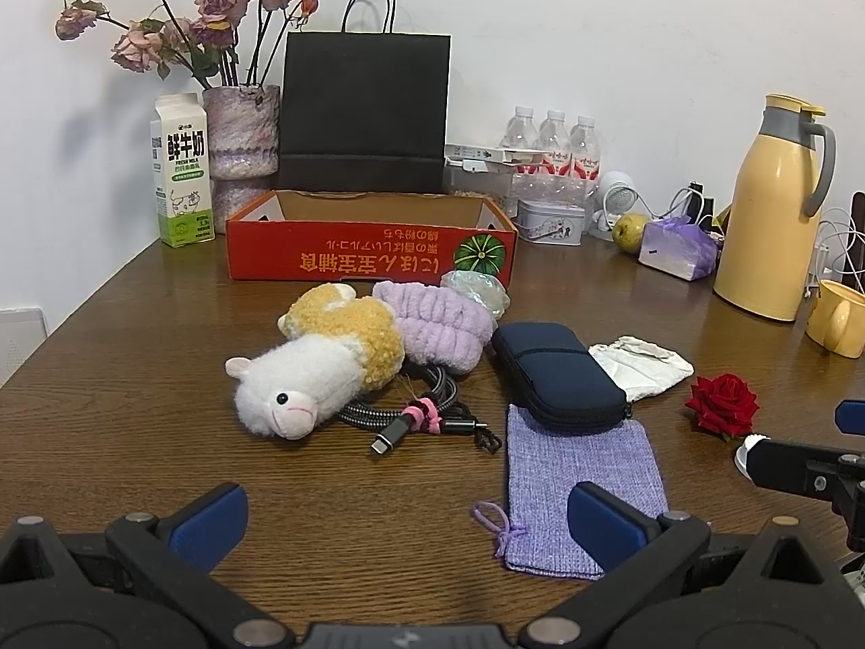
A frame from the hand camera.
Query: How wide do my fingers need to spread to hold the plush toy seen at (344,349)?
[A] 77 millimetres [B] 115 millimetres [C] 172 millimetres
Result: [B]
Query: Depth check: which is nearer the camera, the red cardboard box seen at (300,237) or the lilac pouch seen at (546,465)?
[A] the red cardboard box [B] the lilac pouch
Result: [B]
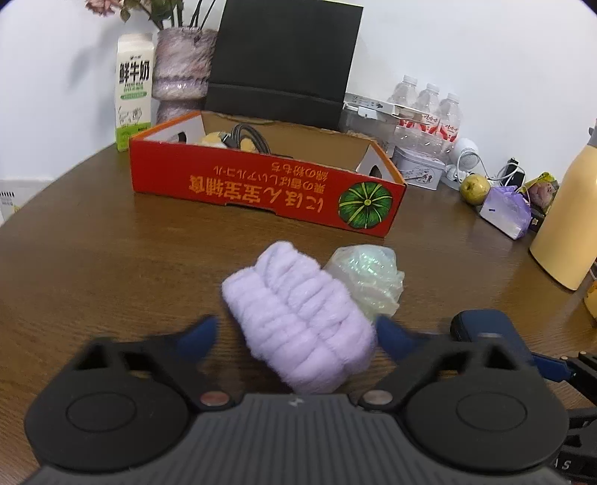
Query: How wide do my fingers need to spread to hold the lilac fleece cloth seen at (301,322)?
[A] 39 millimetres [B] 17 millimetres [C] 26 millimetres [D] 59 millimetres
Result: [D]
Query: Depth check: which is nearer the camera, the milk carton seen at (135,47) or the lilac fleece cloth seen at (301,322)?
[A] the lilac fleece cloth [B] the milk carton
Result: [A]
